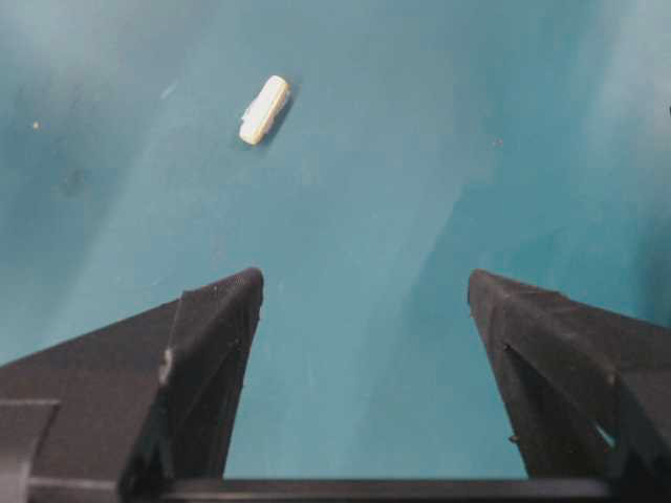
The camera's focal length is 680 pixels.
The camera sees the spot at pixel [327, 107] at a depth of 237mm.
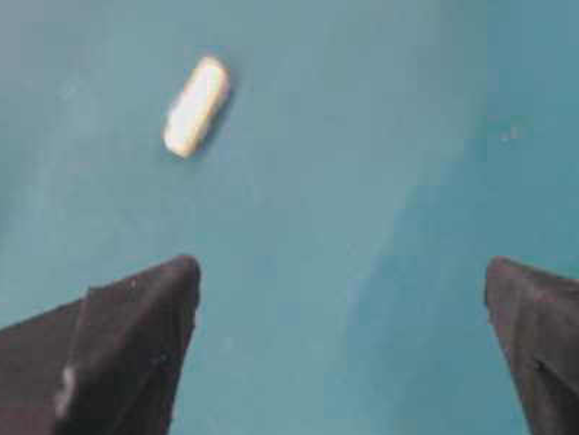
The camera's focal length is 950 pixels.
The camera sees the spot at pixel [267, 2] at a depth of 251mm.
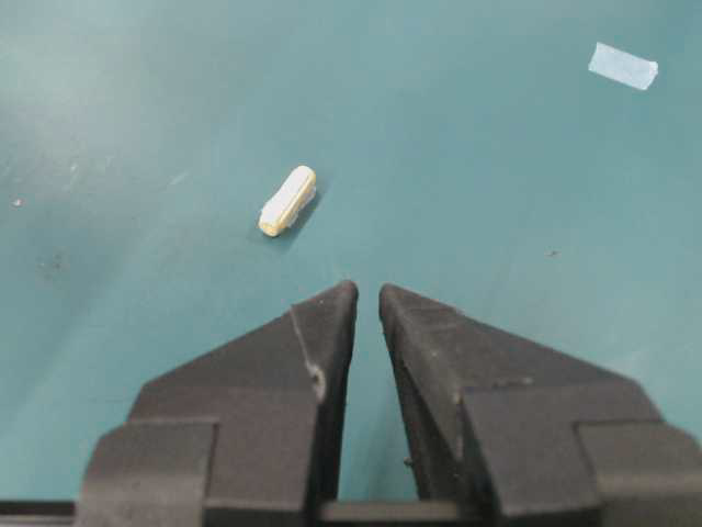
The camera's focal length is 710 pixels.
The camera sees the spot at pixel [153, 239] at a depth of 202mm.
